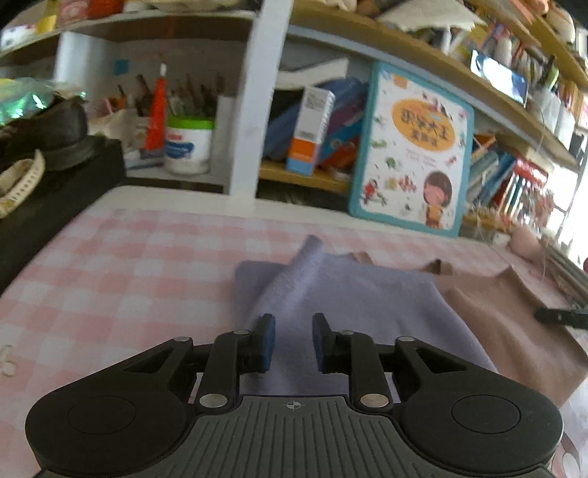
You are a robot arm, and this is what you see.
(1) What is the Euclidean distance between pixel (109,81) and the pink checked table cover near (129,276)? (Unit: cm) Answer in a sentence.
Solution: Measured in 3D, the distance from pixel (109,81) to the pink checked table cover near (129,276) is 64.2cm.
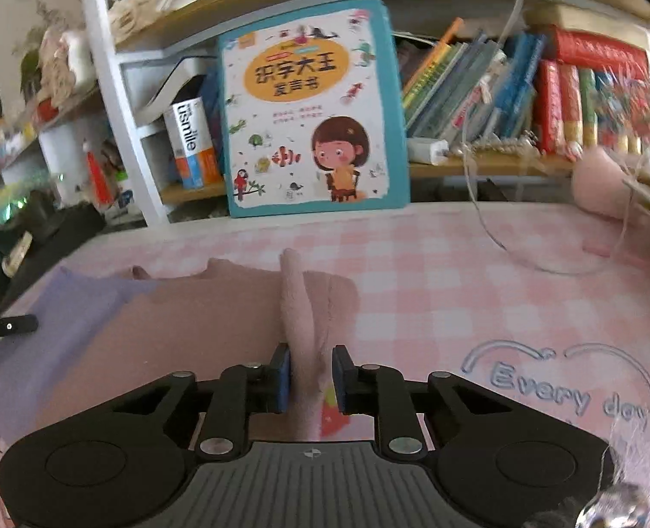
(2) What is the Euclidean distance between pixel (105,145) and pixel (519,132)? (Unit: cm) Answer in a sentence.
Solution: Measured in 3D, the distance from pixel (105,145) to pixel (519,132) is 87.7cm.
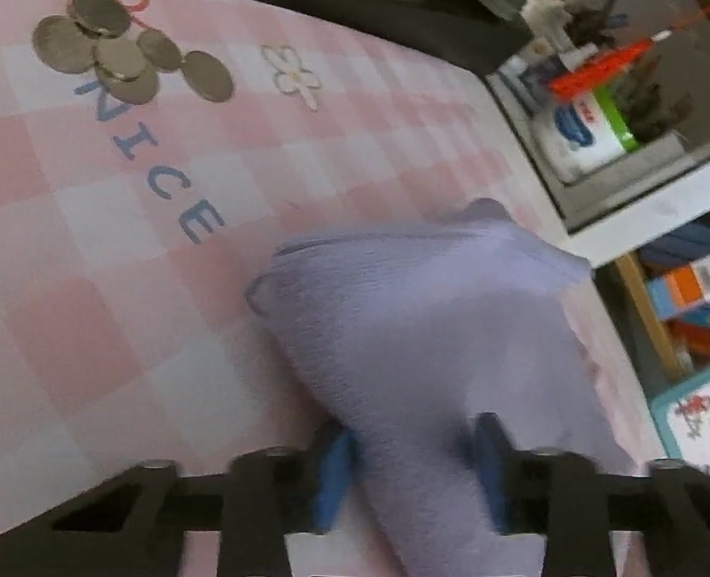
(3) What is the Euclidean distance between pixel (252,575) and pixel (65,385)? (Unit: cm) Answer in a sentence.
Solution: Measured in 3D, the distance from pixel (252,575) to pixel (65,385) is 7.3cm.
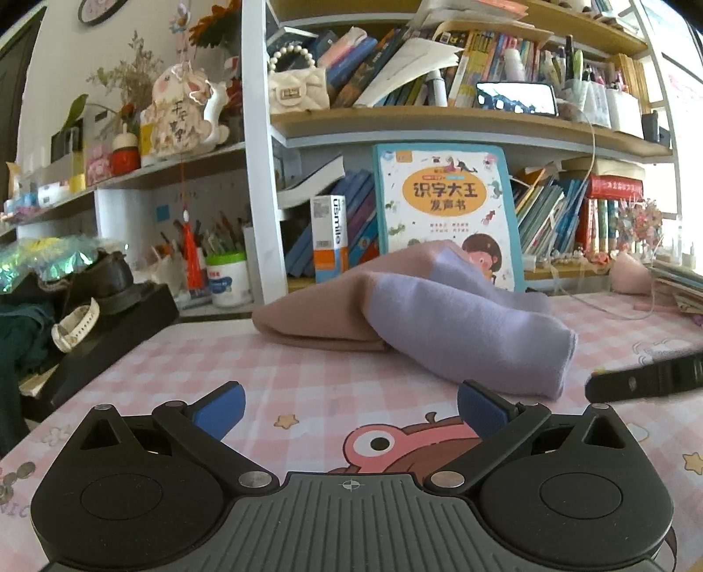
(4) What is the Euclidean distance between the picture book near (444,207) and the pink checked tabletop near (185,374)? (Unit: cm) Answer in a sentence.
Solution: Measured in 3D, the distance from the picture book near (444,207) to the pink checked tabletop near (185,374) is 45.5cm.
